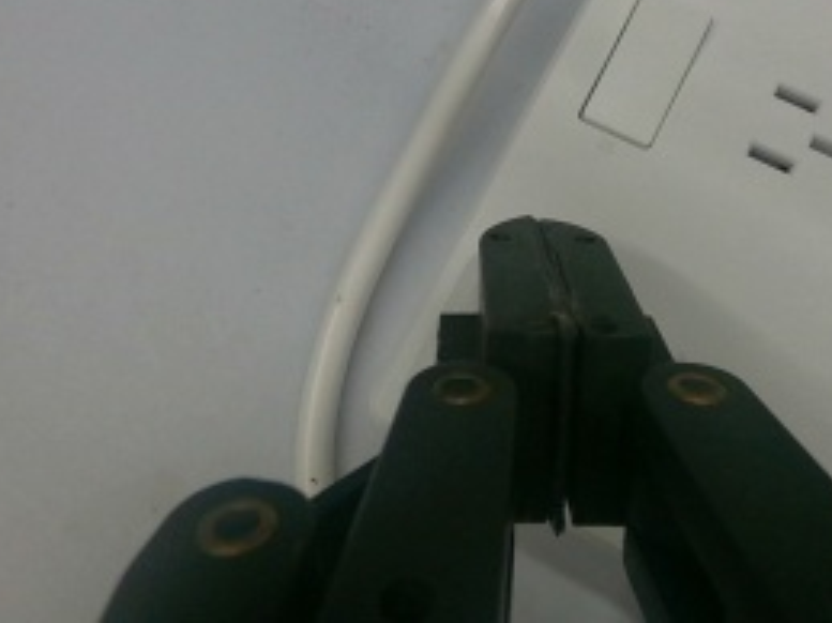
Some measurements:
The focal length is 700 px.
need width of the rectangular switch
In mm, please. 13 mm
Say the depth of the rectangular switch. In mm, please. 125 mm
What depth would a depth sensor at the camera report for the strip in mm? 121 mm
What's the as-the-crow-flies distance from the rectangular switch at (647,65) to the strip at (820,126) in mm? 32 mm
